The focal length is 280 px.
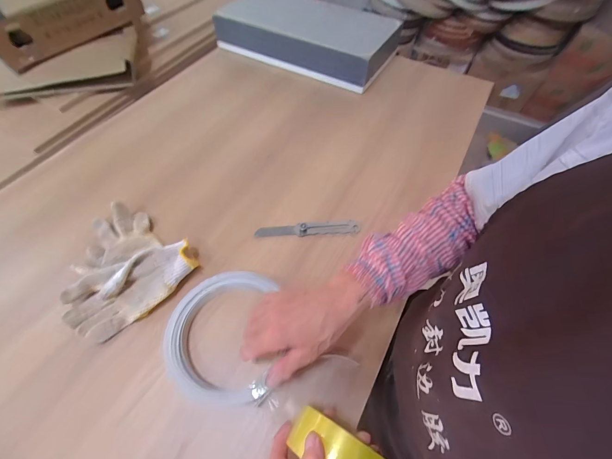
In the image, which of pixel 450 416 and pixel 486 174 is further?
pixel 486 174

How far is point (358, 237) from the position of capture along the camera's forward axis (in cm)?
52.2

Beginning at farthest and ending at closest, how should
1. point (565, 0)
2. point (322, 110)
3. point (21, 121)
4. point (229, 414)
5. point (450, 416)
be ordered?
point (565, 0) > point (21, 121) > point (322, 110) > point (229, 414) > point (450, 416)

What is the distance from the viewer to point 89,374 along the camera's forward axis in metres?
0.400

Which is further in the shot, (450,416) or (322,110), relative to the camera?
(322,110)

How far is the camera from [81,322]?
429 mm

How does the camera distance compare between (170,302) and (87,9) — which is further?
(87,9)

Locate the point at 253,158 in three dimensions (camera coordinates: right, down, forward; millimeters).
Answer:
(-111, -151, 606)

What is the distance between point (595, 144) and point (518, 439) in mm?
210

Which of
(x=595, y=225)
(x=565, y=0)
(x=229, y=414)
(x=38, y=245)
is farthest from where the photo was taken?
(x=565, y=0)

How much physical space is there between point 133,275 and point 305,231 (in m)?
0.291

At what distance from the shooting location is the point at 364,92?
75.4cm

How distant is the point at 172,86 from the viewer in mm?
653

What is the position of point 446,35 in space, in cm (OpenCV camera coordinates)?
(71.3, -98.5, 144.0)

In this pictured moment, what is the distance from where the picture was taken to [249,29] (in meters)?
0.791

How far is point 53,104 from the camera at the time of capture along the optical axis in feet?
2.641

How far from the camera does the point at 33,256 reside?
0.509 meters

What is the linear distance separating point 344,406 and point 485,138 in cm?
167.3

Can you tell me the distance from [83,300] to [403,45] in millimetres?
1898

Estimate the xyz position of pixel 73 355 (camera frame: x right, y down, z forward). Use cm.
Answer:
(-33.6, 18.2, 41.0)

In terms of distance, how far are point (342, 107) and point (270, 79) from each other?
21.2 cm

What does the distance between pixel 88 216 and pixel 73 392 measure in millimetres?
305

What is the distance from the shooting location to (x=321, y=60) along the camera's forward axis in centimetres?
73.9
